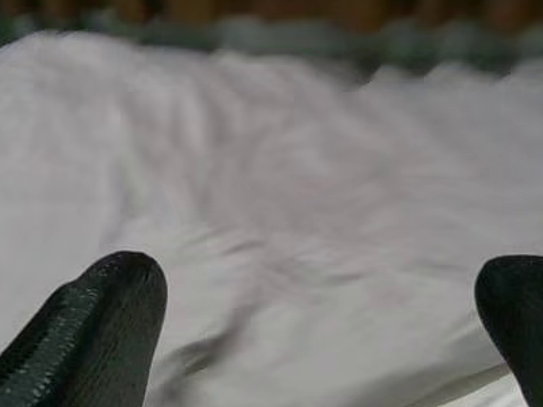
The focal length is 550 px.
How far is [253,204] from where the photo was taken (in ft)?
2.32

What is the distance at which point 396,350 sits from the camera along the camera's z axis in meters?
0.42

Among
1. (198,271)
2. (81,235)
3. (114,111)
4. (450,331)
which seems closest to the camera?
(450,331)

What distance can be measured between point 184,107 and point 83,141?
0.609ft

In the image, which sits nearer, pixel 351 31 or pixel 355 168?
pixel 355 168

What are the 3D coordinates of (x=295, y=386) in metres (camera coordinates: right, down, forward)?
(0.018, 0.137, 0.402)

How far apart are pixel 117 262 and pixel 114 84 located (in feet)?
3.42

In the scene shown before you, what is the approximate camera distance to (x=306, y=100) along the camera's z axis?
0.98 metres

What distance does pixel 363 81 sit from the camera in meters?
1.05

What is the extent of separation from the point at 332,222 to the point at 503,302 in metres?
0.56

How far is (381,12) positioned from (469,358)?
28.67 inches

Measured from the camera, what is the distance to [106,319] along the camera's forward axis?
0.242 feet

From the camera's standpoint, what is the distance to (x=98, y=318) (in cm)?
7.3

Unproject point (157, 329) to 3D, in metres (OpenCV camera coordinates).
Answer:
(-0.021, 0.023, 0.101)

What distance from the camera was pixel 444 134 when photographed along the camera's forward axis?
841mm

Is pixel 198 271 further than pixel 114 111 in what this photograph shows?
No

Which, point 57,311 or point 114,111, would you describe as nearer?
point 57,311

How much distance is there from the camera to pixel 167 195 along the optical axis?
0.72m

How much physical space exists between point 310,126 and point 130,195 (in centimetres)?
32.2

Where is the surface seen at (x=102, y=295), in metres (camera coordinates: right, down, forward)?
(-0.024, 0.013, 0.079)

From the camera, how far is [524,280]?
8.7cm

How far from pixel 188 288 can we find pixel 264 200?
248mm

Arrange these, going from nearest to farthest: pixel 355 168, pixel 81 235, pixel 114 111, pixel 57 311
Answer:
pixel 57 311, pixel 81 235, pixel 355 168, pixel 114 111
